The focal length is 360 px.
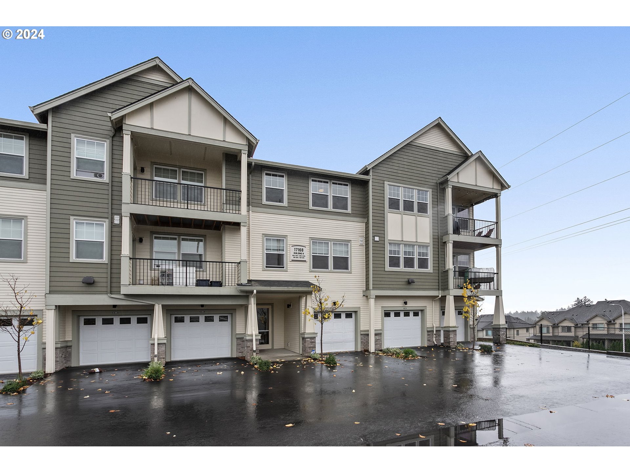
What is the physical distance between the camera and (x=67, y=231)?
12992 mm

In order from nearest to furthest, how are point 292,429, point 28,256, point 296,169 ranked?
point 292,429
point 28,256
point 296,169

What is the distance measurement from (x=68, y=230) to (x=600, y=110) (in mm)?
23818

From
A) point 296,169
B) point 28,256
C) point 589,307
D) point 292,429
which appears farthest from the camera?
point 589,307

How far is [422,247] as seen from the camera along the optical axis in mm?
19672

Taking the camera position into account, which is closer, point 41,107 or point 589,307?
point 41,107

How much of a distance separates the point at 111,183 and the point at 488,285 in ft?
63.7

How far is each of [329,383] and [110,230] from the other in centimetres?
970

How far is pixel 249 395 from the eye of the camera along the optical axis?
30.5 feet

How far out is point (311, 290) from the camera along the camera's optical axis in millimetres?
15773

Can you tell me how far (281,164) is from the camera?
16.8m

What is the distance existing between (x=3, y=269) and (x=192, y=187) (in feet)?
23.1

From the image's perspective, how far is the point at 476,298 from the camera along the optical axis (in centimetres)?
1991

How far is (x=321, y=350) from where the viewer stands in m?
15.4

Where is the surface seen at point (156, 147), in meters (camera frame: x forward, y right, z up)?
(14.80, -6.45, 3.61)

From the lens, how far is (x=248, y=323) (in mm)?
14859

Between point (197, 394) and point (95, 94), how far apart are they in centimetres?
1174

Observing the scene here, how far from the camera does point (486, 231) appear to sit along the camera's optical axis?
70.1ft

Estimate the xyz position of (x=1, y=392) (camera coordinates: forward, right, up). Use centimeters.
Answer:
(967, -834, -415)

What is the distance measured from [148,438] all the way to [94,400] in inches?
141

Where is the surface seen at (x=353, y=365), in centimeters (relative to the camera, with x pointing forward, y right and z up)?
(1376, 144, -488)

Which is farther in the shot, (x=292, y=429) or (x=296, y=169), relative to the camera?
(x=296, y=169)

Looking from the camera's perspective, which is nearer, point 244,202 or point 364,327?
point 244,202
